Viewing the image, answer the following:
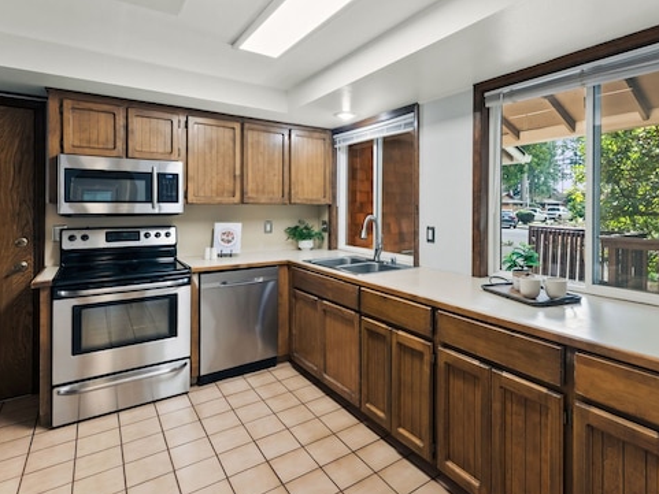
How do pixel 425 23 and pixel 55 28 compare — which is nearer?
pixel 425 23

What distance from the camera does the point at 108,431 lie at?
2.58 m

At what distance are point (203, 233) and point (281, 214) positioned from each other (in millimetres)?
777

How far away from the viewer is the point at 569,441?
1.40 metres

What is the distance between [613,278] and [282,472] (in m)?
1.95

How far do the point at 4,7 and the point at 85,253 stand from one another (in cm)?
162

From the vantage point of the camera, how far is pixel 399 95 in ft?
8.97

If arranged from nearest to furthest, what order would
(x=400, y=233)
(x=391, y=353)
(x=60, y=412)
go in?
(x=391, y=353) < (x=60, y=412) < (x=400, y=233)

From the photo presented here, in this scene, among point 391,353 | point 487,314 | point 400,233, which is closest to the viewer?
point 487,314

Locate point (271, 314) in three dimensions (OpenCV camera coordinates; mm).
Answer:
(-456, 545, 3345)

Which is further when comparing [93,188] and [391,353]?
[93,188]

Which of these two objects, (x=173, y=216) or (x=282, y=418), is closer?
(x=282, y=418)

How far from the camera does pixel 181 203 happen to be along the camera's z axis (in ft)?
10.6

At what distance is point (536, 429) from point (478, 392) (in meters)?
0.28

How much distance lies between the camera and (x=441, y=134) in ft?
8.96

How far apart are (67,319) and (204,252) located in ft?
3.81

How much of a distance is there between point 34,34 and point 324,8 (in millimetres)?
1720

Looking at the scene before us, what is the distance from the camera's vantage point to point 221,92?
3105 mm

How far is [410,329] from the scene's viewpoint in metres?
2.09

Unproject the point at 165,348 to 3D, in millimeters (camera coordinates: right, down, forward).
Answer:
(-1136, 706, 2942)

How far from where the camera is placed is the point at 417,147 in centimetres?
291

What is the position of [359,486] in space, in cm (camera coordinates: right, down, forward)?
(15, 116, 196)

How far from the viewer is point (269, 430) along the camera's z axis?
2.49m
